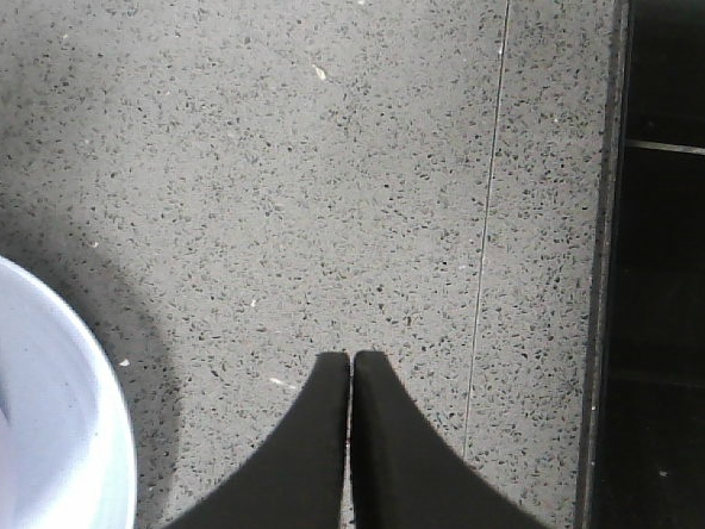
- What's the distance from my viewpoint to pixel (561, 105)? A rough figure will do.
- around 0.30 meters
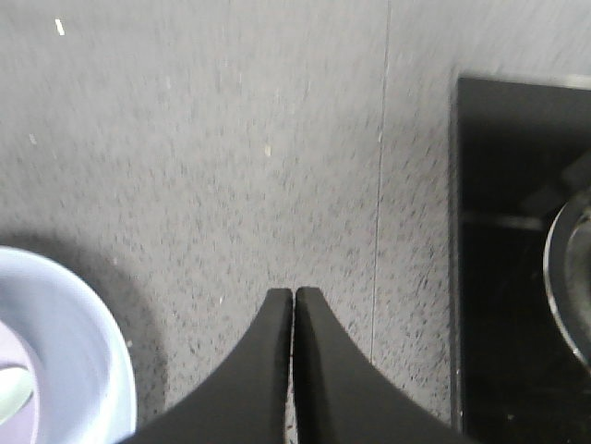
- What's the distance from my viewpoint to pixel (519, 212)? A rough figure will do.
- around 0.35 meters
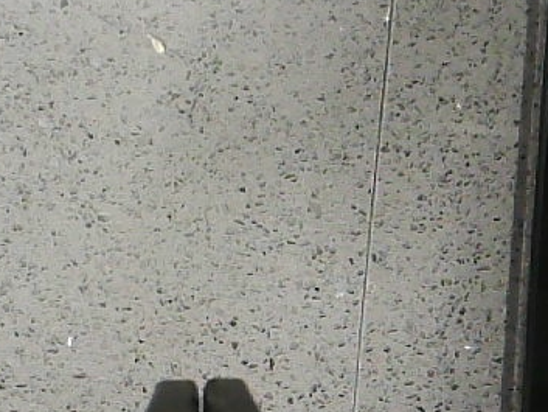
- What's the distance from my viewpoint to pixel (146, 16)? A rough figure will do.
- around 0.31 meters
